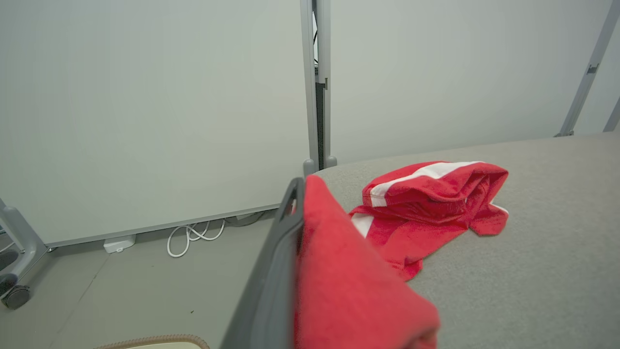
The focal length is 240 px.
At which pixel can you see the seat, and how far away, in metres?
(533,242), 0.285 metres

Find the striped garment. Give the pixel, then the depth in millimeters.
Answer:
(426, 203), 307 millimeters

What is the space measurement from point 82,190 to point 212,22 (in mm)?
634

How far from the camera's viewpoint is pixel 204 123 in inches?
26.71

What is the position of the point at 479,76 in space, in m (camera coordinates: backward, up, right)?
(-0.766, 0.317, 0.570)

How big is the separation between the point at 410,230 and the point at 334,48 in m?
0.55

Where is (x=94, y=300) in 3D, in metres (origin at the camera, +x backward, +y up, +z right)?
(-0.650, -0.371, -0.616)

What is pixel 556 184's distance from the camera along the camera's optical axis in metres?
0.38

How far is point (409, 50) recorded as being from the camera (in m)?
0.69

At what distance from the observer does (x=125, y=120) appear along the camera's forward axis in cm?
63.0

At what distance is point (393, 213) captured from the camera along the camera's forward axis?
0.33 metres

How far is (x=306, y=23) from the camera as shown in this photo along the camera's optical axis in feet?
2.01

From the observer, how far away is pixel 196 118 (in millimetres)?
666

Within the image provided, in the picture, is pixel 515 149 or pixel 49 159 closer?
pixel 515 149

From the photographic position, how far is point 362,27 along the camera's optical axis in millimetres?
634

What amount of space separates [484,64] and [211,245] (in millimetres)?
1094

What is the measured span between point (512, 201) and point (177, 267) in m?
0.87

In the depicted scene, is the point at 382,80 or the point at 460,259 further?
the point at 382,80

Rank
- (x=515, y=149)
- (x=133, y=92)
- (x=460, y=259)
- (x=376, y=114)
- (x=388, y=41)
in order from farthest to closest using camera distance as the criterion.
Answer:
1. (x=376, y=114)
2. (x=388, y=41)
3. (x=133, y=92)
4. (x=515, y=149)
5. (x=460, y=259)
